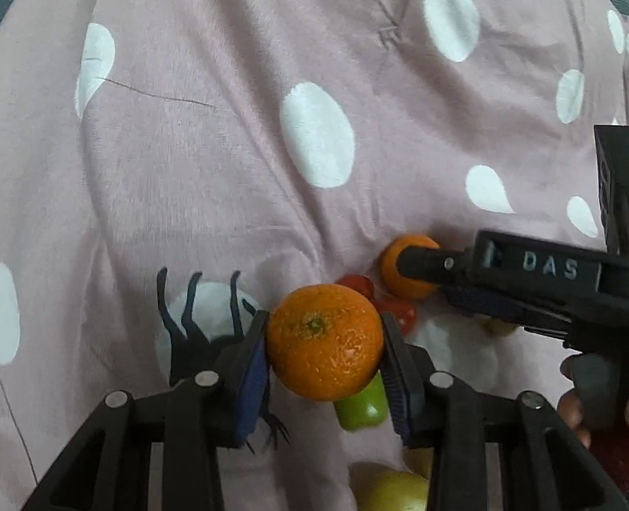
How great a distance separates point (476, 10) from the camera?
178mm

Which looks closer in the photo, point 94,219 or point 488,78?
point 94,219

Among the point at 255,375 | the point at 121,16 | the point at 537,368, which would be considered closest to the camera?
the point at 255,375

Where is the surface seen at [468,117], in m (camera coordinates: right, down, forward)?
(0.142, -0.127, 0.243)

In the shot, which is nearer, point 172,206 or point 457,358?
point 172,206

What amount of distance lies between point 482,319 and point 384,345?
15.6cm

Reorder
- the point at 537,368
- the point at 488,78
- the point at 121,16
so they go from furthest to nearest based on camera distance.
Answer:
the point at 488,78, the point at 537,368, the point at 121,16

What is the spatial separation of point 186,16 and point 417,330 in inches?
10.58

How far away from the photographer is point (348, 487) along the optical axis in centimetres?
11.2

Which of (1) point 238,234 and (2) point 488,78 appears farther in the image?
(2) point 488,78

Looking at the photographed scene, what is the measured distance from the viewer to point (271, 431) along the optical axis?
0.153 metres

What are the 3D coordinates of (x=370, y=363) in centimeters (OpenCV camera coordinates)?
(1.8, 3.5, 9.5)

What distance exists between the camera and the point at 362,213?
215 mm

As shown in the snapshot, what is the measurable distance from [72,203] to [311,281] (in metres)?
0.157

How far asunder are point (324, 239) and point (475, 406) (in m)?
0.156

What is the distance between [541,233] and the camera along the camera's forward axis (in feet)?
0.814

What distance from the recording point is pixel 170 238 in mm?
153

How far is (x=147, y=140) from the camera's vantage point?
14.6 cm

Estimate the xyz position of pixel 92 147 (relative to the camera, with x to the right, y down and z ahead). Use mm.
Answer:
(-122, -57, 131)

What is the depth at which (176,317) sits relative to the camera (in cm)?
14.9

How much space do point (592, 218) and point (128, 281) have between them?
54.3cm

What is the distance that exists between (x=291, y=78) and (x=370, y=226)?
115mm

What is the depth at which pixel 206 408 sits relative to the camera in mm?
71
